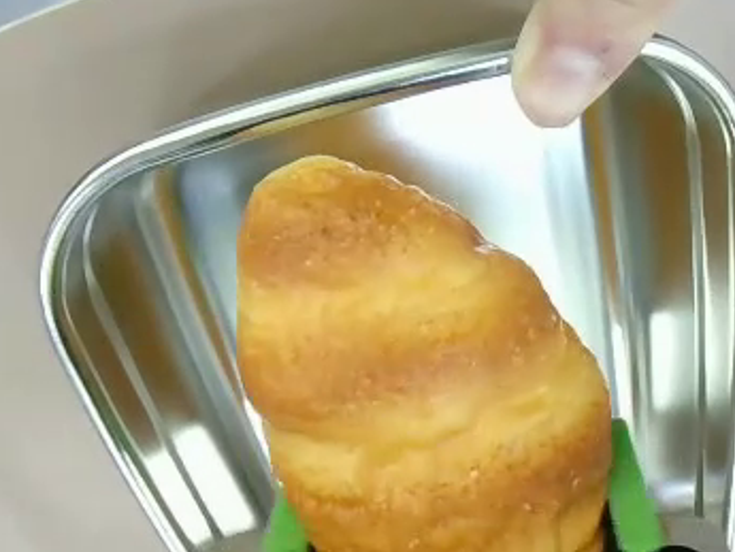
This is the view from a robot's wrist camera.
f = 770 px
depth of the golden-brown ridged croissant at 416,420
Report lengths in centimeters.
10.4
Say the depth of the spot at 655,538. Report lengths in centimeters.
10.5
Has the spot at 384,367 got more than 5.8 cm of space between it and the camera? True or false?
true
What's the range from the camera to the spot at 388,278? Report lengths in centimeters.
10.3
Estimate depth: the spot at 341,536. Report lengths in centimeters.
10.8
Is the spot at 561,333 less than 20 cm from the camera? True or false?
true
